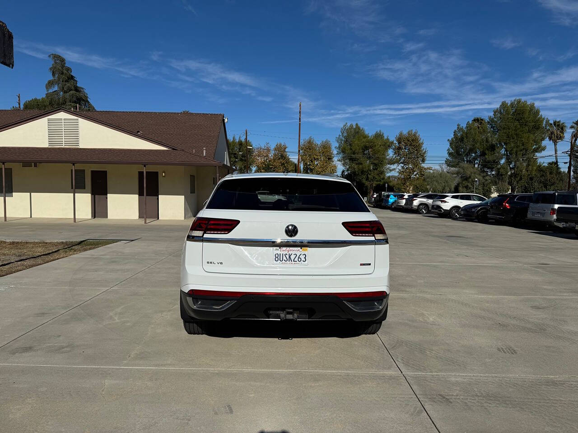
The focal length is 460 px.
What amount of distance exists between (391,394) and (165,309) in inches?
138

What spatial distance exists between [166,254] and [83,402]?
7913mm

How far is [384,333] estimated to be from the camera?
5359 mm

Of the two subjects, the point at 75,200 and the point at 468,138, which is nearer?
the point at 75,200

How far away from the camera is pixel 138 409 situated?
11.3 ft

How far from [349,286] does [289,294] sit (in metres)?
0.57

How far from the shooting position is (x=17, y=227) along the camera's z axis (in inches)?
712

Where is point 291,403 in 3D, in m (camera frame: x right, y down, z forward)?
(0.02, 1.46, 3.61)

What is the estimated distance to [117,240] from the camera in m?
14.2

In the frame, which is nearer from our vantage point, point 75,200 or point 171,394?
point 171,394

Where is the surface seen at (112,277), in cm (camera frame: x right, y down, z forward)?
(-318, 110, 833)

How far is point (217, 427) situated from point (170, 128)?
87.0 feet

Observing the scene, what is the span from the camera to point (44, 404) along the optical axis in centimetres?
351

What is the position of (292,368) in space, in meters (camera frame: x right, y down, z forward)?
(0.03, 1.42, 4.30)

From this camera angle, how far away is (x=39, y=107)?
200ft

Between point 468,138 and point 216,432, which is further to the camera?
point 468,138

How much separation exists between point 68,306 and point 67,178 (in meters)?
18.6

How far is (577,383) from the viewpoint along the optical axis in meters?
4.05

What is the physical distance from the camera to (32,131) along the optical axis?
22.6 metres

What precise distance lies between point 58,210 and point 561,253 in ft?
70.5

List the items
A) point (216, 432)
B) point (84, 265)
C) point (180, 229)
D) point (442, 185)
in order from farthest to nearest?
point (442, 185) > point (180, 229) > point (84, 265) > point (216, 432)

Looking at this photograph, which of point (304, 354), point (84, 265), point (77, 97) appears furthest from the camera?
point (77, 97)

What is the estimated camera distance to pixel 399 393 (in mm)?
3791
